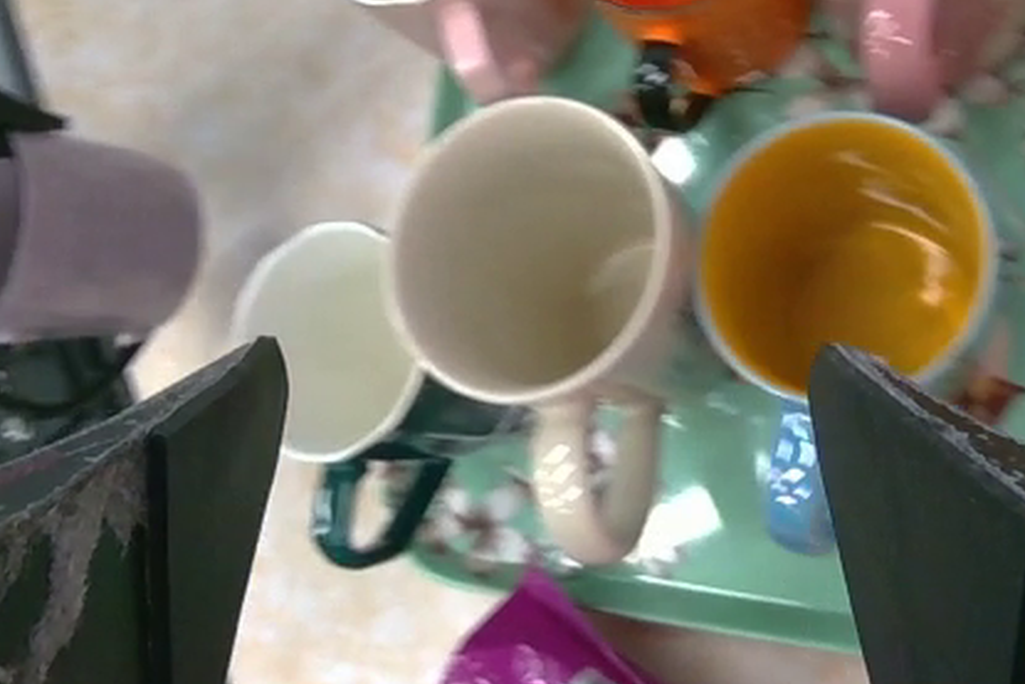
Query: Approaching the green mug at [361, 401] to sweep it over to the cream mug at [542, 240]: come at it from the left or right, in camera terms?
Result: left
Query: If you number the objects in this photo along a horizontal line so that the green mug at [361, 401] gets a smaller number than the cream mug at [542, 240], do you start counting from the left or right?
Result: left
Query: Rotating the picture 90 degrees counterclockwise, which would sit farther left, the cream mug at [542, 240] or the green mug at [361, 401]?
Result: the cream mug
